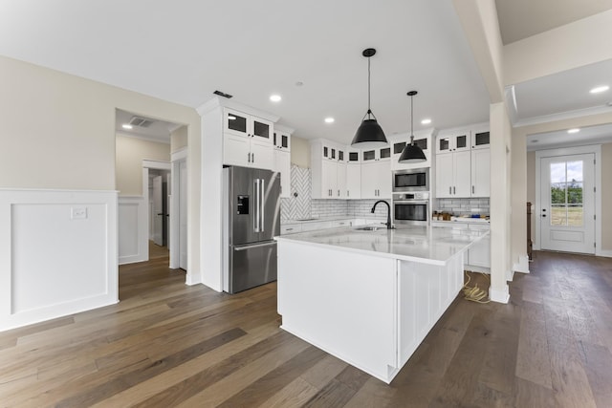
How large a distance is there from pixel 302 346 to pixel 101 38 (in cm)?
313

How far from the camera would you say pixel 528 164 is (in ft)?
21.0

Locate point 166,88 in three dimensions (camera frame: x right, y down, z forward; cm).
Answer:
(-170, -141, 323)

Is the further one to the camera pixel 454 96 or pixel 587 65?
pixel 454 96

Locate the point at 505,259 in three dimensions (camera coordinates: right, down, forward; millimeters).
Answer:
(2460, 684, 3266)

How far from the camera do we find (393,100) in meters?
3.57

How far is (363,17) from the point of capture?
198 cm

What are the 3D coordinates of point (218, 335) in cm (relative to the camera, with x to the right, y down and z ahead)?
(-79, 119, 239)

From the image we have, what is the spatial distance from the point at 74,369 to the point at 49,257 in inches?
56.4

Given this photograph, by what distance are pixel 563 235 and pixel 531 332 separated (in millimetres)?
5328

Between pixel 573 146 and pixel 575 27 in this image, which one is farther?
pixel 573 146

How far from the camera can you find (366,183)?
19.6 ft

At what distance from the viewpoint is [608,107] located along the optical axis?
3.68 meters

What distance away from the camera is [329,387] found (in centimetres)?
173

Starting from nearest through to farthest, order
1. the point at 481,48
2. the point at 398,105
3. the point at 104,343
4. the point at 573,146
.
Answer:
the point at 481,48 < the point at 104,343 < the point at 398,105 < the point at 573,146

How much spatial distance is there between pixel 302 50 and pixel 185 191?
317 cm

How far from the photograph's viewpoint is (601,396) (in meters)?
1.64

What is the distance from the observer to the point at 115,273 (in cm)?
316

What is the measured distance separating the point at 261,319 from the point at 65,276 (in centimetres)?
216

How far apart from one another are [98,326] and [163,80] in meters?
2.67

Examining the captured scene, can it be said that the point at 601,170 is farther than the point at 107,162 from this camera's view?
Yes

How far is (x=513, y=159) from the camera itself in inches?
177

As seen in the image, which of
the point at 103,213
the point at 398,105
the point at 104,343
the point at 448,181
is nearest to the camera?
the point at 104,343
